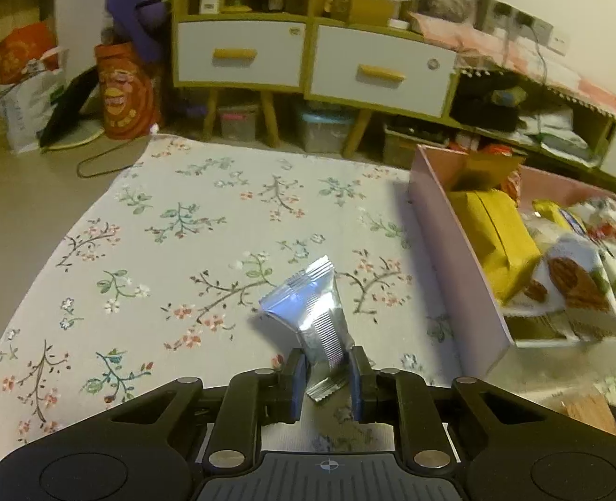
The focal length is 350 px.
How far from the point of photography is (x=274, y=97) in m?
0.944

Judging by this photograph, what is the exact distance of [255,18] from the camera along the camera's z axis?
767mm

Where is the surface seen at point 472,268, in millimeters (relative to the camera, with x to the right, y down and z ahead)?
(83, 8, 164)

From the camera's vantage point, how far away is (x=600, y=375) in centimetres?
14.6

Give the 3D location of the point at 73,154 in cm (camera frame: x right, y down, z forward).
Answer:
(-81.9, -34.3, 99.2)

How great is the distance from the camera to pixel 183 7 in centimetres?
77.2

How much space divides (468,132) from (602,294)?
3.010 feet

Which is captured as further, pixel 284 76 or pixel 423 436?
pixel 284 76

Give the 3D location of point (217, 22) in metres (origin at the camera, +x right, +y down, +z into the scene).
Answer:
(-0.249, -0.611, 0.773)

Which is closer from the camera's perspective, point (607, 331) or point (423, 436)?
point (423, 436)

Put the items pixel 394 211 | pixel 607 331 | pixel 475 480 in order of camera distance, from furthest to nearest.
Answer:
1. pixel 394 211
2. pixel 607 331
3. pixel 475 480

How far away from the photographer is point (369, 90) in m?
0.854

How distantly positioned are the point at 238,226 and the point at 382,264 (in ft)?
0.330

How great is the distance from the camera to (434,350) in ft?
0.573

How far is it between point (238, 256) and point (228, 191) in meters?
0.076

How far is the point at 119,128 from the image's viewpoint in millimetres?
1036

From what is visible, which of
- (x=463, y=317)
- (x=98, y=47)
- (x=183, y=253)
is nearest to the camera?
(x=463, y=317)

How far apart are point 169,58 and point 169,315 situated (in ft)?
3.455

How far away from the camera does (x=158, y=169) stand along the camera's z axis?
0.291 meters

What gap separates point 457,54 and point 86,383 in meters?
0.958

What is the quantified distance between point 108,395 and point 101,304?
60 millimetres

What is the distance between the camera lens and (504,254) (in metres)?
0.177

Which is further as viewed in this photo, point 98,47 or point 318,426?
point 98,47
